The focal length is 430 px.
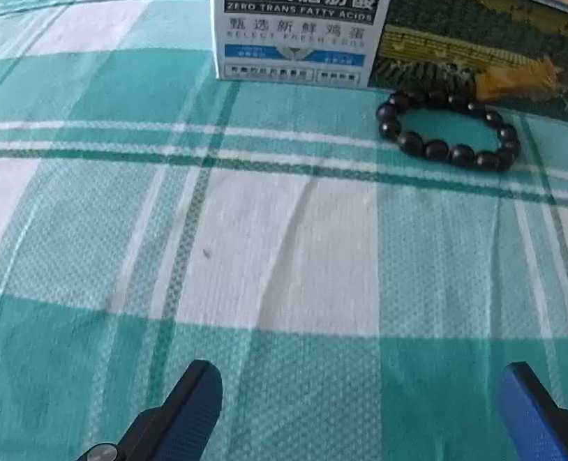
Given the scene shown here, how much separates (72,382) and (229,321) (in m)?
0.07

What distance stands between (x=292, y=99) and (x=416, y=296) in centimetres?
12.6

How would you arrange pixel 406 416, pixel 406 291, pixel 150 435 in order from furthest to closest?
pixel 406 291
pixel 406 416
pixel 150 435

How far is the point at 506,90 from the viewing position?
22.4 cm

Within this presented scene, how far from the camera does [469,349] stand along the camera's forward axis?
0.491ft

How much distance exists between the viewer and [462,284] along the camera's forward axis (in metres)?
0.17

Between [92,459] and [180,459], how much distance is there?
2.2cm

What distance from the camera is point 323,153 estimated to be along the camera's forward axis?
0.671ft

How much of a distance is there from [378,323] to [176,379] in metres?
0.08

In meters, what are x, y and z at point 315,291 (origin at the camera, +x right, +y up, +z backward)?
(0.012, -0.023, -0.163)

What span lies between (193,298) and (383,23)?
0.524 ft

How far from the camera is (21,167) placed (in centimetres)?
19.4

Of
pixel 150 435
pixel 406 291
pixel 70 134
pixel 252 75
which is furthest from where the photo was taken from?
pixel 252 75

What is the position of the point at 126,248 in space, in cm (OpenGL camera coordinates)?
(-6.5, -0.7, -17.0)

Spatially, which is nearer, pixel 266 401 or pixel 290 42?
pixel 266 401

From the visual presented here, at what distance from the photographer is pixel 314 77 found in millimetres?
232

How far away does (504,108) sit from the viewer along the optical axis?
0.24 metres

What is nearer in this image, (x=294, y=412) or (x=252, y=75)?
(x=294, y=412)

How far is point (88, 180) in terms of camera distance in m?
0.19

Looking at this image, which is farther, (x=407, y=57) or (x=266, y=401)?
(x=407, y=57)

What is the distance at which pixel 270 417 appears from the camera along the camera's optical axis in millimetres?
135

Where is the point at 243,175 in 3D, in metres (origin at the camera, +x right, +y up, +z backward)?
(-0.018, 0.025, -0.194)
